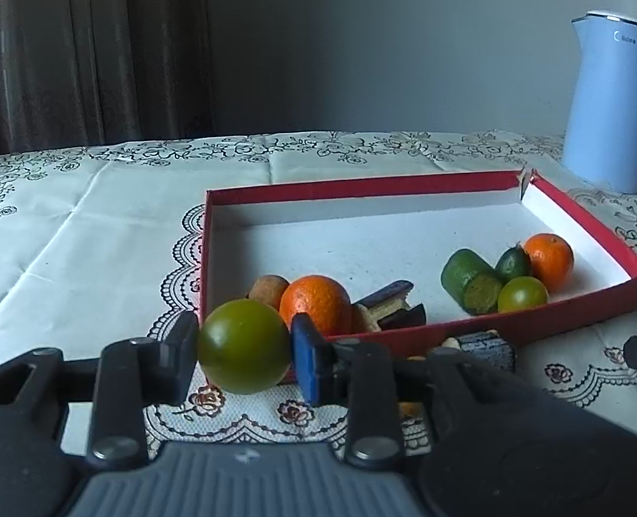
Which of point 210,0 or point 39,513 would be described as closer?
point 39,513

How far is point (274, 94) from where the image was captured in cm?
121.1

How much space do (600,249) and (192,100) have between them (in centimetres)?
118.9

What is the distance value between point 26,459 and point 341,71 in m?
1.211

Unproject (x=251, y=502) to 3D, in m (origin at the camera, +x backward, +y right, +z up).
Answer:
(-0.053, -0.008, -0.033)

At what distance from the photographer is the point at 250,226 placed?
1.200ft

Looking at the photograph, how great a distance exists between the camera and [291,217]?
373mm

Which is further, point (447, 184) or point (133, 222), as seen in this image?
point (447, 184)

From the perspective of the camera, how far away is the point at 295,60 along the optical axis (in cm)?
114.6

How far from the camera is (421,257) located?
33.5 centimetres

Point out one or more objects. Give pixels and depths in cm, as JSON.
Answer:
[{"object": "round green fruit", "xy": [243, 354], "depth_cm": 12.9}, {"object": "red tray", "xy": [581, 216], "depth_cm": 34.2}, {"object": "brown fruit", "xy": [267, 288], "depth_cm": 25.8}]

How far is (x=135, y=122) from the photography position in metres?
0.909

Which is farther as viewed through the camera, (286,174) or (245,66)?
(245,66)

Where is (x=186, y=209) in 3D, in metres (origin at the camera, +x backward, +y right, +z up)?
(-0.398, -0.123, 0.045)

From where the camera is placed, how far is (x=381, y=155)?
0.551 m

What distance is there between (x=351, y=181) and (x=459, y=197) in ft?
0.359

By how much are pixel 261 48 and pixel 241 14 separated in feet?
0.390

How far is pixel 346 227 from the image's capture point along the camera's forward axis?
36.9 centimetres
